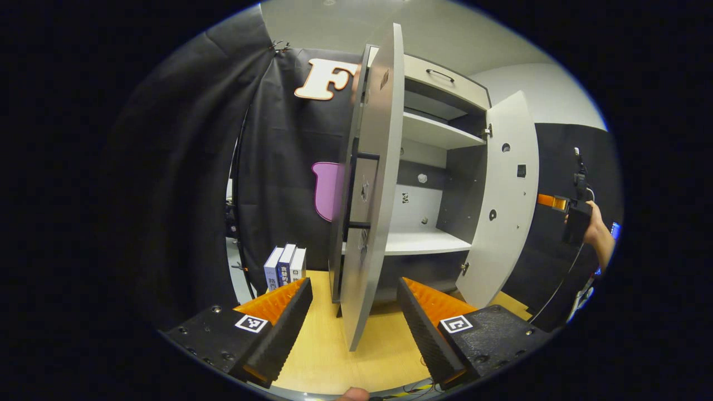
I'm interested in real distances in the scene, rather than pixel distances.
Question: Find the distance between the point at (x=406, y=211) and the point at (x=467, y=228).
Answer: 11.0in.

Question: Let me check the distance from the point at (x=245, y=122) to the point at (x=465, y=98).
Answer: 34.1in.

Question: quick check: the point at (x=467, y=228) or the point at (x=415, y=147) closer to cam?
Answer: The point at (x=467, y=228).

Question: Identify whichever of the point at (x=406, y=211) and the point at (x=465, y=98) lies farther from the camera.
Answer: The point at (x=406, y=211).

Question: camera to the point at (x=361, y=118) distance pls
Answer: 14.9in.

Question: In the actual world, the point at (x=361, y=118) is how far from the point at (x=469, y=226)?
Answer: 22.5in.

Question: Find the distance between the point at (x=469, y=226) and the camera.
Answer: 22.8in.

